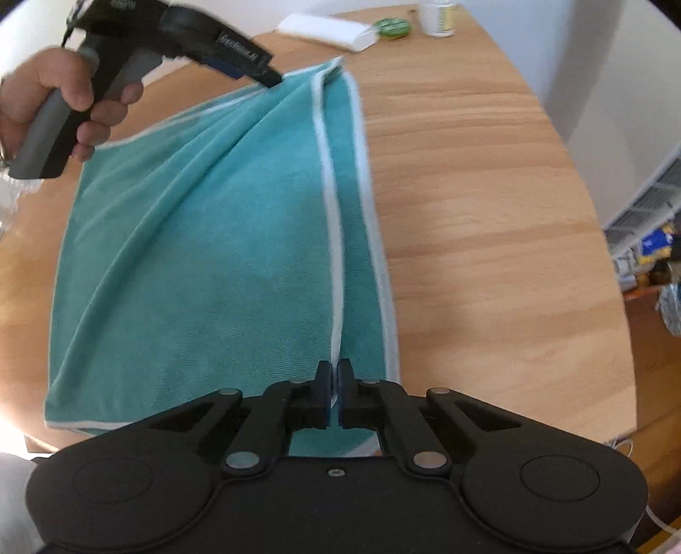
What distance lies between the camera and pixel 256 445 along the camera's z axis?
60 mm

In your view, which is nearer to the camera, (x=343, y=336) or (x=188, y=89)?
(x=343, y=336)

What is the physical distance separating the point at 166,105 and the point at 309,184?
0.287 metres

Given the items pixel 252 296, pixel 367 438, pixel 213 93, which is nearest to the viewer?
pixel 367 438

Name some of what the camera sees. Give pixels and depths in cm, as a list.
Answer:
- towel (204, 239): 20.6 cm

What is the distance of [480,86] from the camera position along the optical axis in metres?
0.197

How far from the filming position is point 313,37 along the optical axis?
0.260 meters

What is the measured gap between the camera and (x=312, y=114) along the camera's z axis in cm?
21.0

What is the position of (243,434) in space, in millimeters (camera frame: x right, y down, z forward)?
(-21, 32, 64)

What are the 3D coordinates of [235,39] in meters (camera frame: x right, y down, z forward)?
(-0.067, -0.170, 0.145)

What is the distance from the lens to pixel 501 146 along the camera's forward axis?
180 millimetres

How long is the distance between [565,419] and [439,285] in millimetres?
112

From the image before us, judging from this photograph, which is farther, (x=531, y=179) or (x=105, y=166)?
(x=105, y=166)

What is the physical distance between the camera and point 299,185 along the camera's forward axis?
0.196 metres

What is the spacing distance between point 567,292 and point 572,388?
5.7 cm

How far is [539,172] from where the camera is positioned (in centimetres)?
16.9

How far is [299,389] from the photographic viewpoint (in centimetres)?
9.6

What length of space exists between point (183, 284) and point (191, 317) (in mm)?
27
